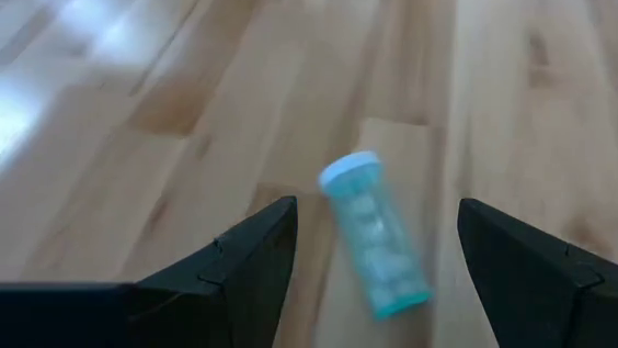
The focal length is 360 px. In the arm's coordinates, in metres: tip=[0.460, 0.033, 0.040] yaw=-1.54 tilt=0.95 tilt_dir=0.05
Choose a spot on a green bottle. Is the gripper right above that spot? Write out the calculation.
Green bottle: at (374, 235)
Spot straight below the gripper: (381, 254)
Offset right in the picture ~ -0.003 m
Offset up in the picture ~ 0.008 m
Picture right, in the arm's axes = (cos(yaw), sin(yaw)) = (cos(-1.54), sin(-1.54)) = (0.031, -1.000)
Picture up, in the arm's axes = (-sin(yaw), cos(yaw)) = (1.000, 0.031)
Move = offset right * picture right + offset up * picture up = -0.003 * (0.031, -1.000) + 0.008 * (1.000, 0.031) = (0.008, 0.003) m
New position = tip + move = (0.460, 0.033) + (0.008, 0.003) = (0.468, 0.036) m
Distance to move = sqrt(0.008**2 + 0.003**2) = 0.009 m
Lined up (within 0.02 m)? 0.009 < 0.02, so yes
